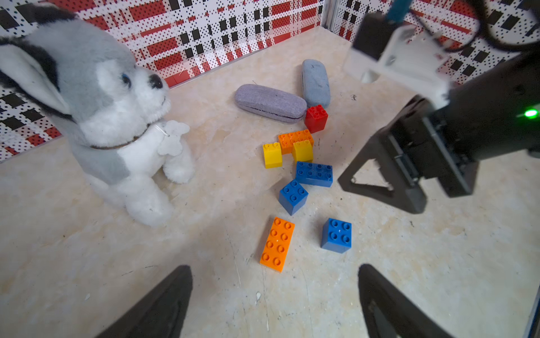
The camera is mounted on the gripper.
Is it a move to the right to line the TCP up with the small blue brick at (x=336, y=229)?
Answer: Yes
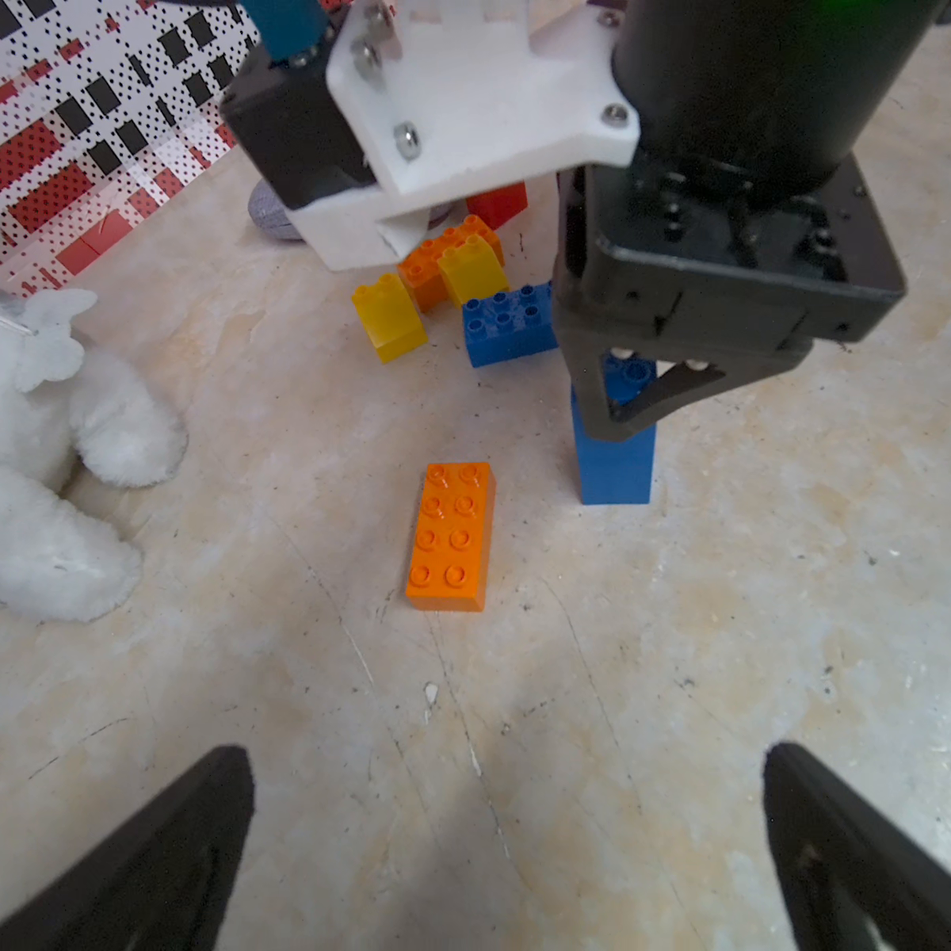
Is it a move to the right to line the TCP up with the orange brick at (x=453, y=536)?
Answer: No
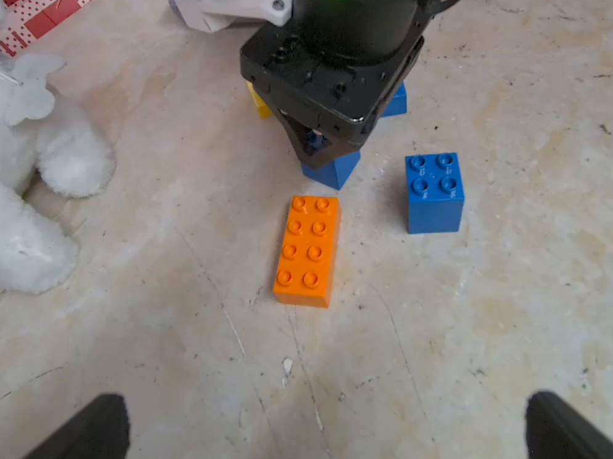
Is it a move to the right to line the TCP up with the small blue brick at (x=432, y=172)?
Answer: Yes
